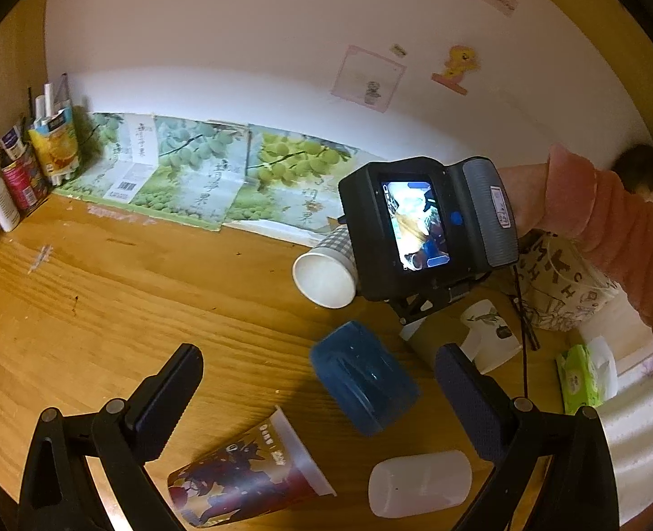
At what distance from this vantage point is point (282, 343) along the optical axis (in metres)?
0.279

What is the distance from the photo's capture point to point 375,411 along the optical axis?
0.213 metres

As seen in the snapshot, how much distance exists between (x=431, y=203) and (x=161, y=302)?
0.277 meters

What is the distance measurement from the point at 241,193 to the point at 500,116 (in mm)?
387

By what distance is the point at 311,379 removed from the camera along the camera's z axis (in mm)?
265

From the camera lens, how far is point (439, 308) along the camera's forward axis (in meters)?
0.221

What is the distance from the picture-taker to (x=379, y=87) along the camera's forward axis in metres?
0.280

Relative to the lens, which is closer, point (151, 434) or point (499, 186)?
point (151, 434)

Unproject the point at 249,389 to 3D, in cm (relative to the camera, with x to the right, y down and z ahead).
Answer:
(-7.3, 12.0, 24.1)

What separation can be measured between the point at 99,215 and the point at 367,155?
0.396 metres

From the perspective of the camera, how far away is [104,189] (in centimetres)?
32.3

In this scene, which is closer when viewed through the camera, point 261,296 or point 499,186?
point 499,186

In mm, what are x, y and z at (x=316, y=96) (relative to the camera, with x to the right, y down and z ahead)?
(-11, -208, 297)

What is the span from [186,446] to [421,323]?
0.885 feet

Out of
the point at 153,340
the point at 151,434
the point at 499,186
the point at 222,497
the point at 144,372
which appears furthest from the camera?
the point at 153,340

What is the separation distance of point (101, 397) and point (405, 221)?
311mm

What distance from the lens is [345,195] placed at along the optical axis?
17.5 cm

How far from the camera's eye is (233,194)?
38.3cm

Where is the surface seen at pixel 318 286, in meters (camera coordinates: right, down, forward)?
(-0.008, 0.023, 0.308)

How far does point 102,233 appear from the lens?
0.932ft

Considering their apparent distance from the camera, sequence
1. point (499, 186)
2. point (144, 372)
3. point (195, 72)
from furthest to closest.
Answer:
point (195, 72) > point (144, 372) > point (499, 186)

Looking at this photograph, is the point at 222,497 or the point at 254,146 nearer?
the point at 222,497

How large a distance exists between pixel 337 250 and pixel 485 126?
26.5 centimetres
